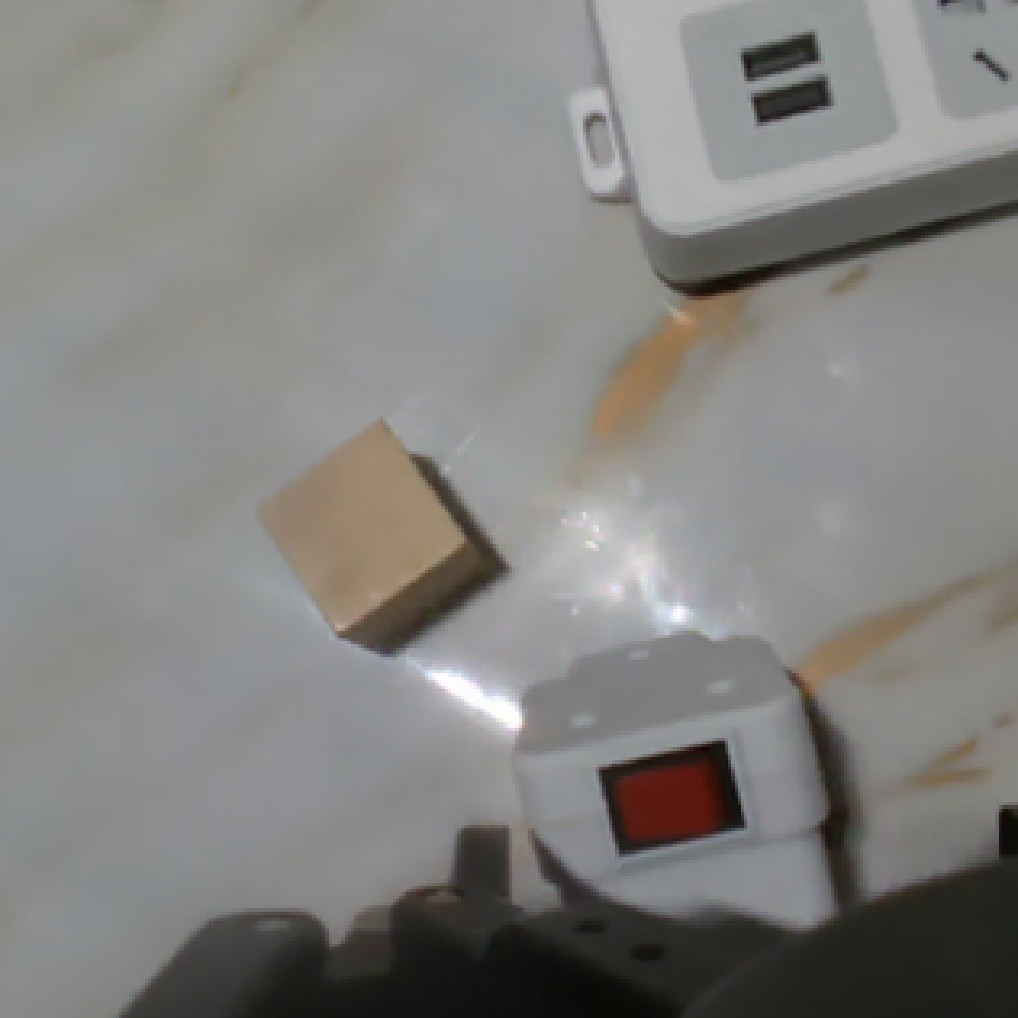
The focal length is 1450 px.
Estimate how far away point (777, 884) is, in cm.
20.8
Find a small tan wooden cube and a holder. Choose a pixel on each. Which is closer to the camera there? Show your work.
Small tan wooden cube: pixel (378, 529), depth: about 26.7 cm
Holder: pixel (671, 781), depth: about 20.7 cm
Compare the depths: 20.7 < 26.7
Closer to the camera: holder
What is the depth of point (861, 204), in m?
0.270
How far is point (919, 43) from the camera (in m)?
0.265
